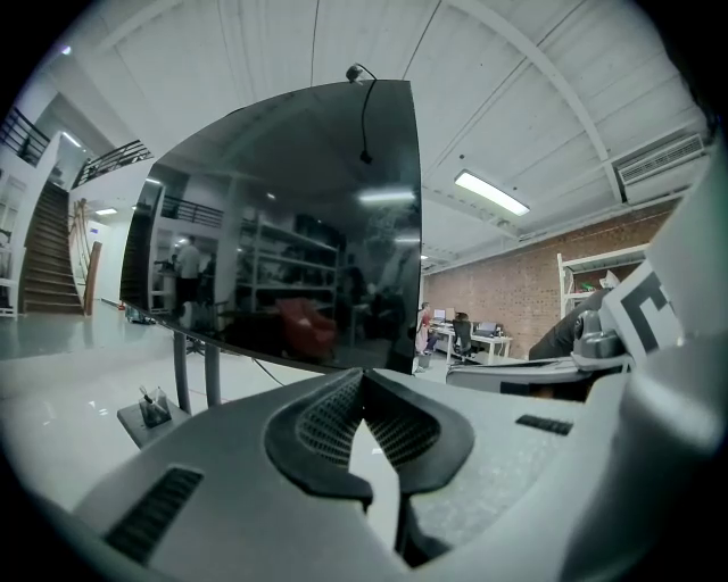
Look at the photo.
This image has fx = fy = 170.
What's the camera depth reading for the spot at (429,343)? 3.85m
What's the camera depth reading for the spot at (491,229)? 2.86m
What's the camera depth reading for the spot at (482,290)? 3.52m
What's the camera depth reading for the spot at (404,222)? 0.25m
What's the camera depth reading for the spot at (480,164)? 1.52m
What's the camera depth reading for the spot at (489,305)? 3.29m
